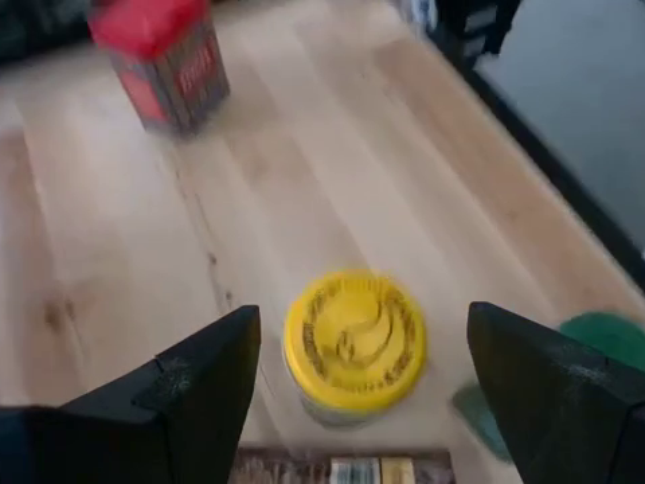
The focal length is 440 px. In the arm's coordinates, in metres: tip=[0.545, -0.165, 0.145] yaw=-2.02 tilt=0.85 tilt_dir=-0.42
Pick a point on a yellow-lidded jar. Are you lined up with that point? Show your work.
Yellow-lidded jar: pixel (355, 338)
Spot straight below the gripper: (361, 366)
Error right in the image ≈ -0.003 m
Error up in the image ≈ 0.010 m
Image right, in the arm's axes = (cos(yaw), sin(yaw)) = (cos(-2.02), sin(-2.02)) = (-0.434, -0.901)
Image up, in the arm's axes = (-sin(yaw), cos(yaw)) = (0.901, -0.434)
Move = error right × image right + error up × image up = -0.003 × (-0.434, -0.901) + 0.010 × (0.901, -0.434) = (0.010, -0.002) m
New position = tip + move = (0.545, -0.165) + (0.010, -0.002) = (0.555, -0.167) m
Distance to move = √(0.010² + (-0.002)²) = 0.010 m
Lined up (within 0.02 m)? 0.010 < 0.02, so yes
